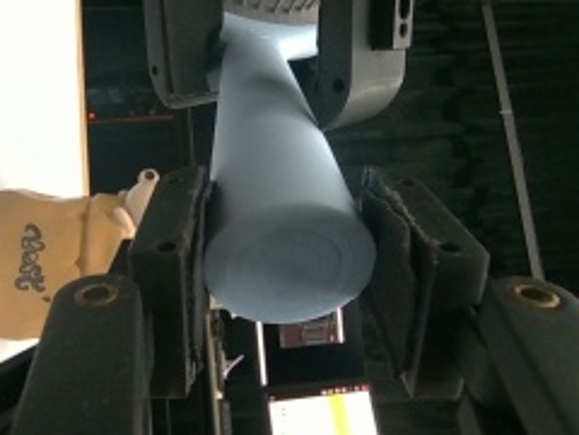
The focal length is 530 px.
Compute the depth of point (244, 160) in camera coordinates.
=> 10 centimetres
Compute the depth of point (392, 107) in camera coordinates.
=> 235 centimetres
Compute the depth of point (223, 274) in camera coordinates.
=> 8 centimetres
Compute the depth of point (553, 165) in camera coordinates.
=> 239 centimetres
Compute the depth of point (464, 18) in camera coordinates.
=> 247 centimetres
Compute the depth of point (534, 1) in camera coordinates.
=> 243 centimetres
How far off is point (39, 218) from whoever took this picture?
=> 25 centimetres
